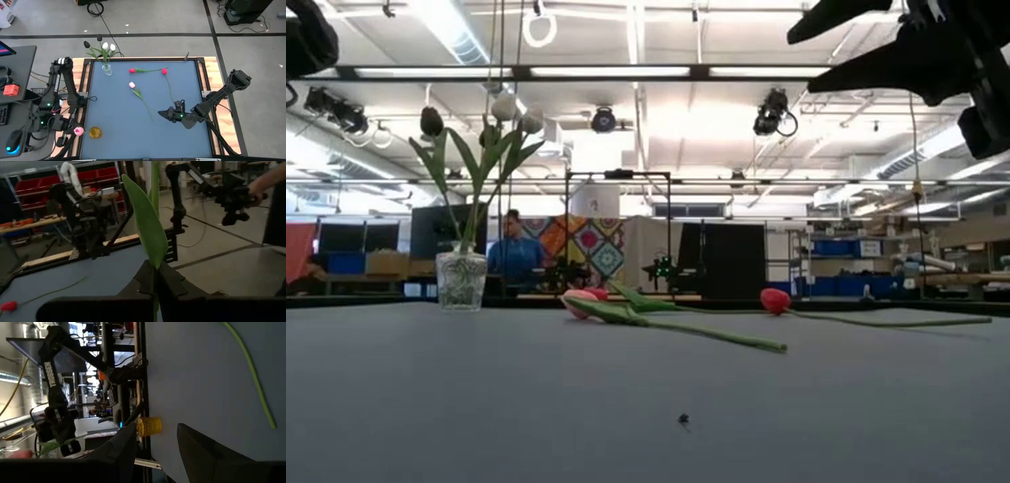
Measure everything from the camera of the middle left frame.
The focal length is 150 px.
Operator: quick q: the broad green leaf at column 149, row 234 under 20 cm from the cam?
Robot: Yes.
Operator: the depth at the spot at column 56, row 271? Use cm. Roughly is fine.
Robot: 76 cm.
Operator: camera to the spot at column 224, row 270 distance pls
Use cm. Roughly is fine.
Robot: 173 cm.
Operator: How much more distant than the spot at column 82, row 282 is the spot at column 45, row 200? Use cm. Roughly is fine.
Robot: 306 cm.
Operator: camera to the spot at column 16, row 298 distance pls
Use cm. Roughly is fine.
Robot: 61 cm.
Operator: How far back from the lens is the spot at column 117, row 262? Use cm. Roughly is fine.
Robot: 75 cm.
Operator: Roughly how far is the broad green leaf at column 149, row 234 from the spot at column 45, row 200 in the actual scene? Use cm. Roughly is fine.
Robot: 453 cm.
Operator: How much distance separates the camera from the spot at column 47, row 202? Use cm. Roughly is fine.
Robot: 341 cm.
